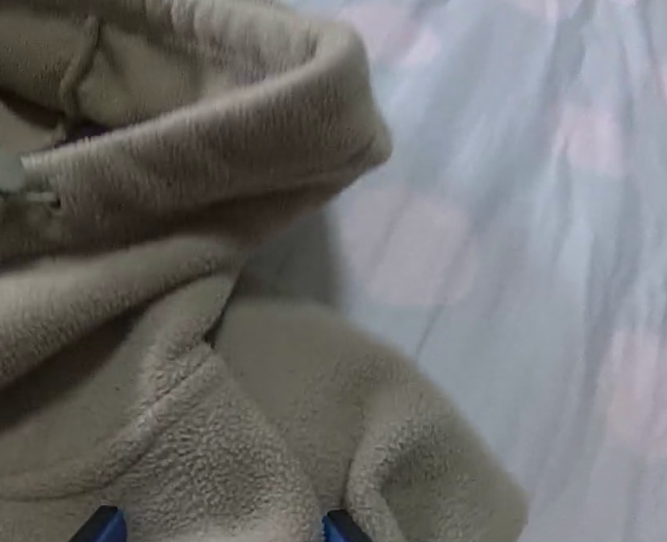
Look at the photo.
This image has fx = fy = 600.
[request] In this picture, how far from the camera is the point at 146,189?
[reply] 0.141 m or so.
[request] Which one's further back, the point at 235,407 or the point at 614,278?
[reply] The more distant is the point at 614,278.
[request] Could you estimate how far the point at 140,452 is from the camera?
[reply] Depth: 0.123 m.
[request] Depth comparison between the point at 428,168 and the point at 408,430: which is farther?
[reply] The point at 428,168, it's more distant.
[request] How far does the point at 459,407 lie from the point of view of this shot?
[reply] Roughly 0.233 m from the viewpoint.
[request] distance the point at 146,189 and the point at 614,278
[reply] Best guess: 0.255 m.
